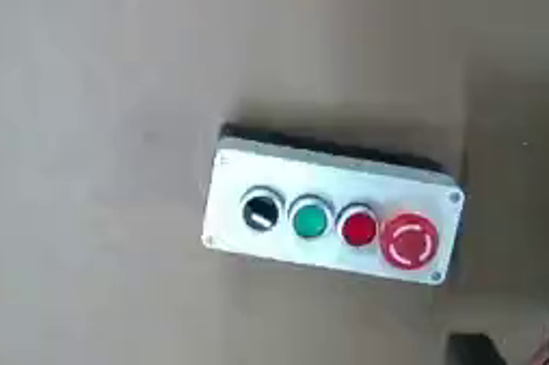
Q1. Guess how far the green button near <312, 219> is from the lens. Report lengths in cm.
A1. approx. 55.6 centimetres

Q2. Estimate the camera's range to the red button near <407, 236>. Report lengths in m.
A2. approx. 0.550 metres

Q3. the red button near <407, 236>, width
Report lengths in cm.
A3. approx. 3.7 centimetres

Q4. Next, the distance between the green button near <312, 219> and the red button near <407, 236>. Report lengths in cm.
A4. approx. 6.3 centimetres

